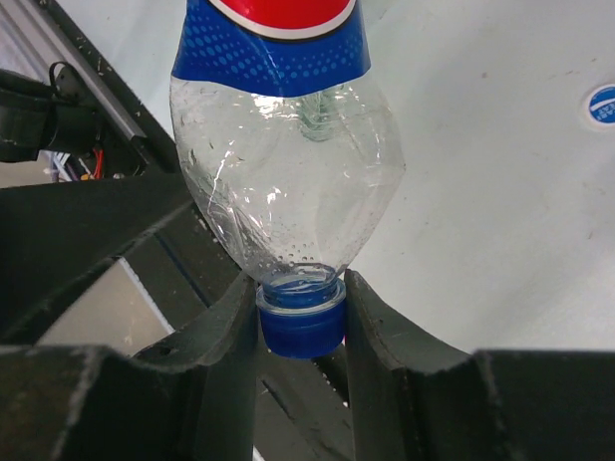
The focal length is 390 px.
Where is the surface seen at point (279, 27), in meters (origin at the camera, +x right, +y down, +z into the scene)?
(-0.006, -0.047, 0.090)

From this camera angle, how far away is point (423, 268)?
334mm

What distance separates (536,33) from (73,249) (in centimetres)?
33.8

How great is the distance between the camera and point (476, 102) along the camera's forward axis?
0.311 m

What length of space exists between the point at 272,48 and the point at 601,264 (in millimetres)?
298

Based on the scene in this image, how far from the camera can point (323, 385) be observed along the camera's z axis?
14.77 inches

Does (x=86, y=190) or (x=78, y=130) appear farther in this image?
(x=78, y=130)

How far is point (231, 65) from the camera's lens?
0.096 m

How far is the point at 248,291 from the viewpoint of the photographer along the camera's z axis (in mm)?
116

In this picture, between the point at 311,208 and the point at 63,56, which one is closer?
the point at 311,208

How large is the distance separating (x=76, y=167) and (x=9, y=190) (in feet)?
1.406

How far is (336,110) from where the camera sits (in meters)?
0.103

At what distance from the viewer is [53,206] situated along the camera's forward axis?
14.4 cm

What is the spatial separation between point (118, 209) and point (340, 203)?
0.087m

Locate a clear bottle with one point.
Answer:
[283,159]

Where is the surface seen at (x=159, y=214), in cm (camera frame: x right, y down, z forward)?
(-5.6, -0.6, 14.7)

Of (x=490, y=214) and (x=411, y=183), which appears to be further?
(x=411, y=183)

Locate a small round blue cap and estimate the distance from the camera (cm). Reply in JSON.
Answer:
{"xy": [604, 105], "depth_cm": 26.8}

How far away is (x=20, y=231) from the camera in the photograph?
136 millimetres
